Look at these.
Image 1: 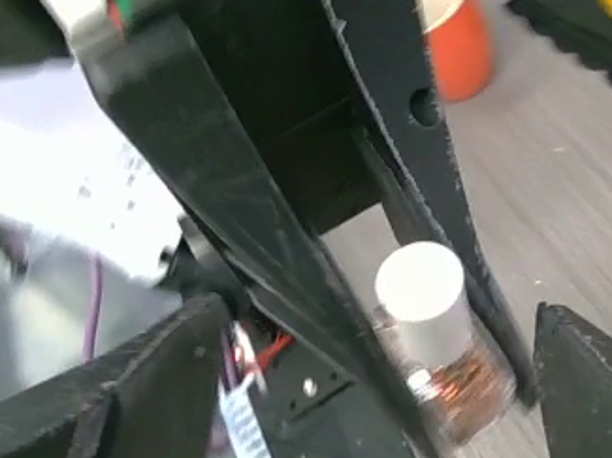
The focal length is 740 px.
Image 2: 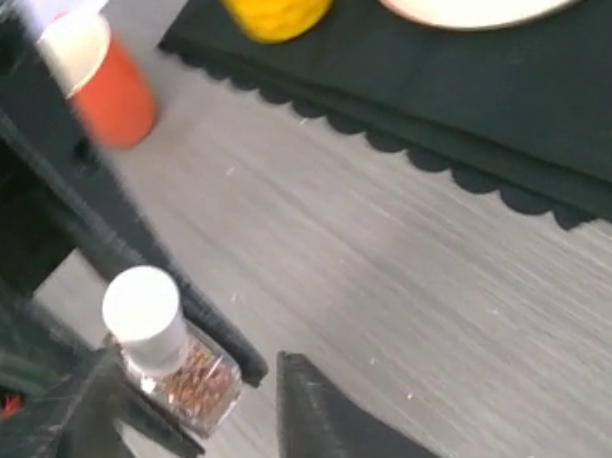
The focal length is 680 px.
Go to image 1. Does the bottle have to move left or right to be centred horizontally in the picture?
left

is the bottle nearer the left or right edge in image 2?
left

